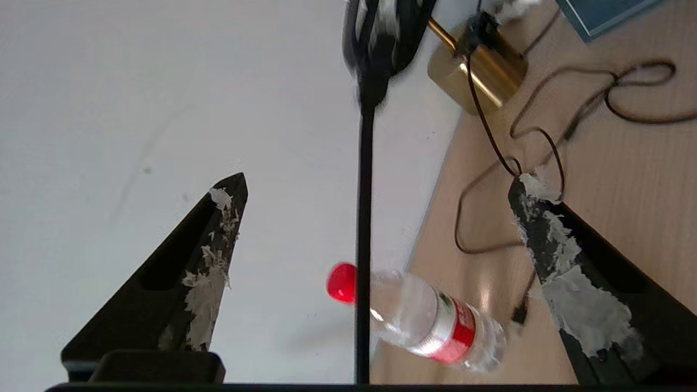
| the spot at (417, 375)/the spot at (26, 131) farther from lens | the spot at (417, 375) |
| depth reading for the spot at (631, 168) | 36.3 cm |
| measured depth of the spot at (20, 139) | 33.9 cm |
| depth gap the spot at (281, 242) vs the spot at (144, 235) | 7.6 cm |
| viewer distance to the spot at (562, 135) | 45.2 cm |
